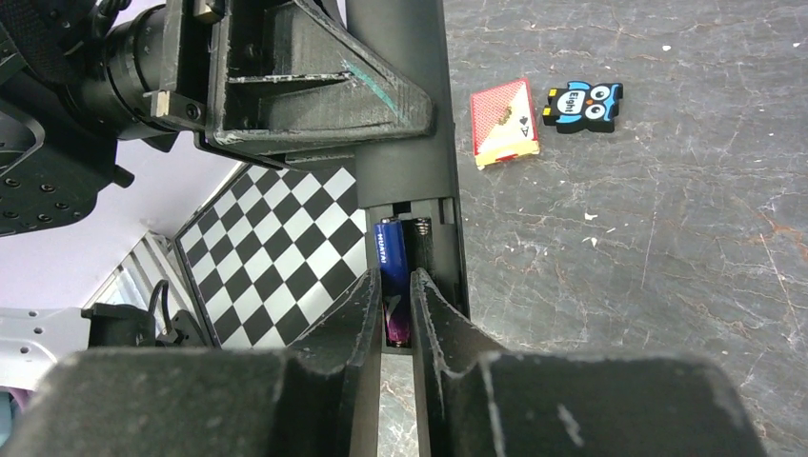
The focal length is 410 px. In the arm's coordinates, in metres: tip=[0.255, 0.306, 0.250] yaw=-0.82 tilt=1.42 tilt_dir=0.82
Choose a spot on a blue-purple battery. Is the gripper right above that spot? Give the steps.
Blue-purple battery: pixel (388, 230)
Going straight down, the gripper lands at: (397, 276)
Gap right in the image ≈ 0.003 m
Gap up in the image ≈ 0.011 m
Image right, in the arm's axes = (cos(yaw), sin(yaw)) = (cos(-0.82), sin(-0.82)) = (0.682, -0.731)
Image up, in the arm's axes = (-sin(yaw), cos(yaw)) = (0.731, 0.682)
Move = gap right * image right + gap up * image up = 0.003 * (0.682, -0.731) + 0.011 * (0.731, 0.682) = (0.010, 0.005) m
Target = tip + move = (0.255, 0.306) + (0.010, 0.005) = (0.265, 0.311) m
Length of the move = sqrt(0.010^2 + 0.005^2) = 0.011 m
Lined up (within 0.02 m)? 0.011 < 0.02, so yes
